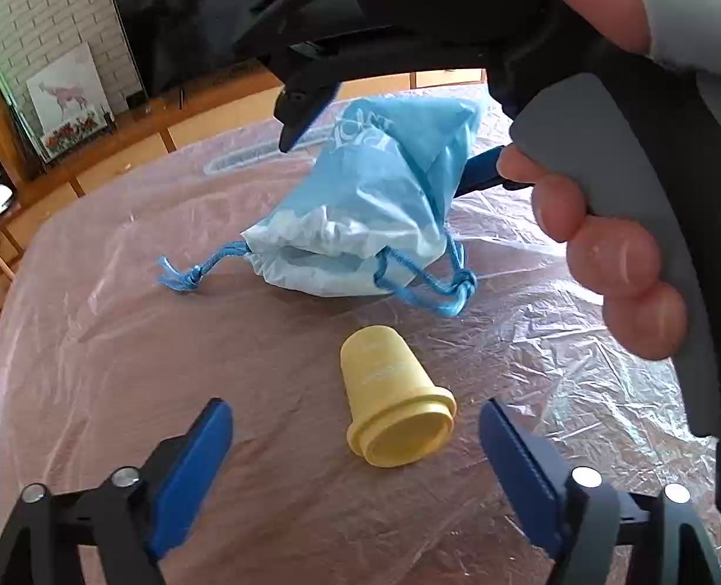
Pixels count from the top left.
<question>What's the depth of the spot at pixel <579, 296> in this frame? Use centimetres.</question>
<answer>The spot at pixel <579, 296> lies at roughly 15.9 cm from the camera.</answer>
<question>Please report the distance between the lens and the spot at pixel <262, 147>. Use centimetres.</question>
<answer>Measured from the camera, the spot at pixel <262, 147> is 27.7 cm away.</answer>
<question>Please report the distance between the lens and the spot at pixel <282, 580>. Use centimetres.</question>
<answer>The spot at pixel <282, 580> lies at roughly 9.2 cm from the camera.</answer>
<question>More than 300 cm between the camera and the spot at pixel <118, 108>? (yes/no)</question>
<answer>No.</answer>
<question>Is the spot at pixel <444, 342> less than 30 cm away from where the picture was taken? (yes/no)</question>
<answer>Yes.</answer>
